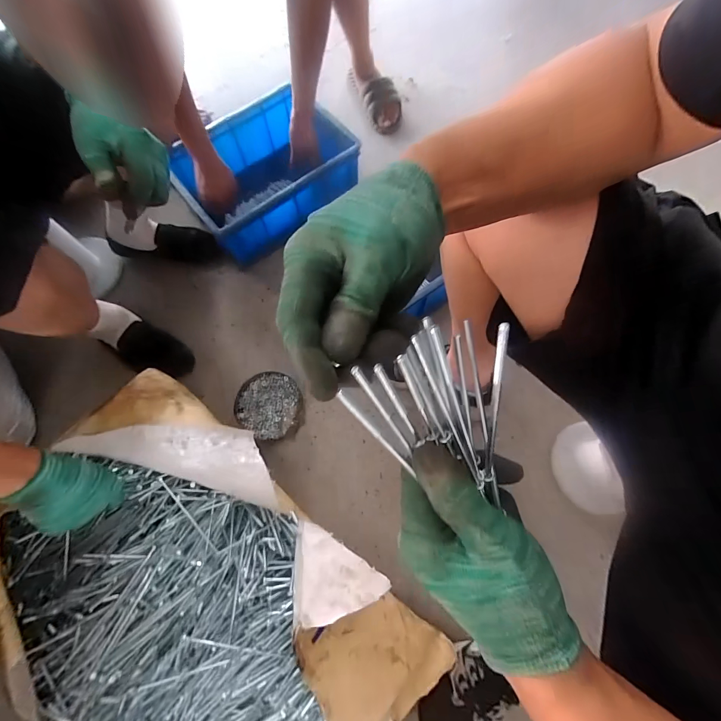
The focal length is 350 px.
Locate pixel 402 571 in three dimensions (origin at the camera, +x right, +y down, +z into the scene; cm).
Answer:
(7.6, 38.5, 63.3)

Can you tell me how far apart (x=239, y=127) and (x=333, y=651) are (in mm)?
1107

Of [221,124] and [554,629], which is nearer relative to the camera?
[554,629]

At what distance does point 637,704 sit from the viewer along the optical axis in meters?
0.185

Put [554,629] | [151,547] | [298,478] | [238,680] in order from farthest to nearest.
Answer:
[298,478]
[151,547]
[238,680]
[554,629]

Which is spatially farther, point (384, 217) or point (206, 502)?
point (206, 502)

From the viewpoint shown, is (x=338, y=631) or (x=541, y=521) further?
(x=541, y=521)

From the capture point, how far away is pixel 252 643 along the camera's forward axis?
51.5 cm

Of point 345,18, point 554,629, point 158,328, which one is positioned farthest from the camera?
point 345,18

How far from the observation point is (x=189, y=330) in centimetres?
81.5

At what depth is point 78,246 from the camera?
2.730 ft

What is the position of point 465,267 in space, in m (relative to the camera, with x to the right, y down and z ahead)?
(0.127, -0.112, 0.421)

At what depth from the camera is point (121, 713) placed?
475 millimetres

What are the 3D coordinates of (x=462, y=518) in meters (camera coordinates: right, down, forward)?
(0.054, 0.084, 0.184)

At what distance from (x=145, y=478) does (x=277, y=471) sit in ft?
0.742

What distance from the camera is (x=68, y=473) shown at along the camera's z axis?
0.461 meters

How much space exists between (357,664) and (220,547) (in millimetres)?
272

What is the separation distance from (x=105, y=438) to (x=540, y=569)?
664 millimetres

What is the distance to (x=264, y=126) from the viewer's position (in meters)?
0.898

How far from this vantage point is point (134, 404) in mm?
641

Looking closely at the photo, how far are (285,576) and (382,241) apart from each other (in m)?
0.569

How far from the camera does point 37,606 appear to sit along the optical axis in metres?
0.530

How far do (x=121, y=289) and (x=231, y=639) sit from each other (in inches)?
31.67
